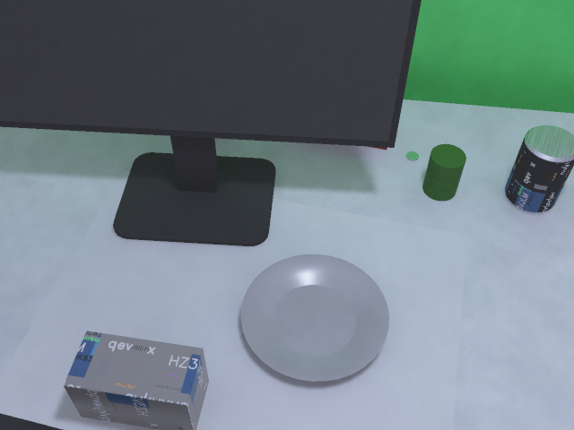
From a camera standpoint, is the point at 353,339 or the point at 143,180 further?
the point at 143,180

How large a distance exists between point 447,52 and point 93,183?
0.629 meters

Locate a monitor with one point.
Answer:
(206, 93)

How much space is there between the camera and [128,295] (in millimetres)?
818

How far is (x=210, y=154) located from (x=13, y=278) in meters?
0.308

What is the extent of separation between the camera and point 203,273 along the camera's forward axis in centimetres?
84.1

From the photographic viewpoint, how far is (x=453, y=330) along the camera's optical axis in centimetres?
78.7

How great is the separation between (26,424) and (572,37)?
1.333 m

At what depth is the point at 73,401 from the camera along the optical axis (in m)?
0.678

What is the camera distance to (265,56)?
0.730 metres

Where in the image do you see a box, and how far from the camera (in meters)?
(138, 382), 0.653 meters

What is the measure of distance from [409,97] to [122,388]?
0.765 m

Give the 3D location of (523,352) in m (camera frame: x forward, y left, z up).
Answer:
(0.768, -0.288, -0.168)

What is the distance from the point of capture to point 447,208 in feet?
3.028

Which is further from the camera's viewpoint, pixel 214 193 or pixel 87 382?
pixel 214 193

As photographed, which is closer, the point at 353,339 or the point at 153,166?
the point at 353,339

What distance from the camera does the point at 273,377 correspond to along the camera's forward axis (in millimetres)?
743

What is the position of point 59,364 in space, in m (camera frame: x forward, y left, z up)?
(0.752, 0.271, -0.178)

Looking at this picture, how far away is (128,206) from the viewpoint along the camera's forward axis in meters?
0.906
